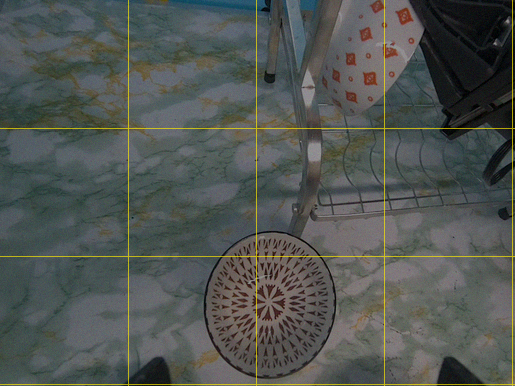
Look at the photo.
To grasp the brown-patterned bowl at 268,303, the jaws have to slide left.
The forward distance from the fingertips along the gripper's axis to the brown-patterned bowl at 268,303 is 155 mm.
